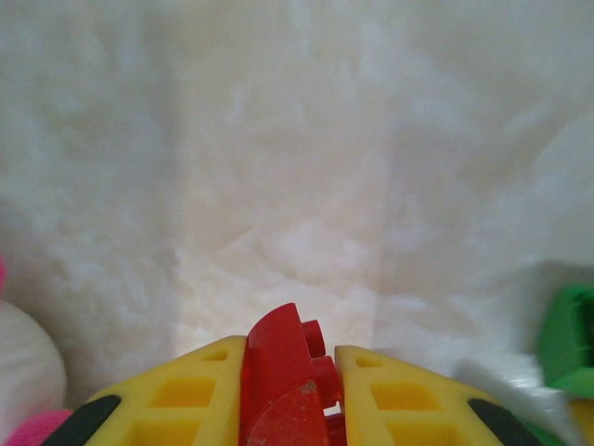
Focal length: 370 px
Length of the straight line joining the spot at <508, 95> and the rounded red lego at <281, 376>? Measure in inches. Number only.
5.3
Could you check which is nearer to the camera, the rounded red lego at <281, 376> or the spot at <342, 126>?
rounded red lego at <281, 376>
Next, the distance between the spot at <323, 257> and the spot at <263, 314>. Measure in inches. Number only.
1.6
How much farther into the scene does the spot at <487, 389> lie than the spot at <564, 387>? Measure in inches. Number only.
1.0
Which has the lower depth value, the spot at <293, 282> or the spot at <508, 95>?
spot at <508, 95>
camera to the spot at <263, 314> distance pls
Measure in inches. Number only.
7.0
